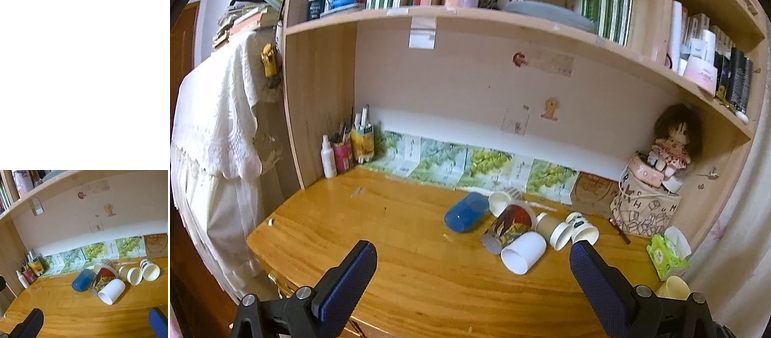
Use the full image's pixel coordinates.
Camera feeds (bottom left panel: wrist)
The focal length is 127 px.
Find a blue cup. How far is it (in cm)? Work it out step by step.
Pixel: (83, 280)
Edge pixels: (75, 291), (92, 271)
Apparent span = sqrt((92 - 75)^2 + (291 - 271)^2) = 26 px
Real span: about 11.7 cm
Depth = focal length * real span / apparent span = 127 * 11.7 / 26 = 57.1 cm
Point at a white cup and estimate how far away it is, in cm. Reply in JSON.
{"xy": [112, 291], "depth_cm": 44.0}
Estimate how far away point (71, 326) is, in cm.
41.7
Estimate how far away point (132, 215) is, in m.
0.572
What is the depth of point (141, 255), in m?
0.656
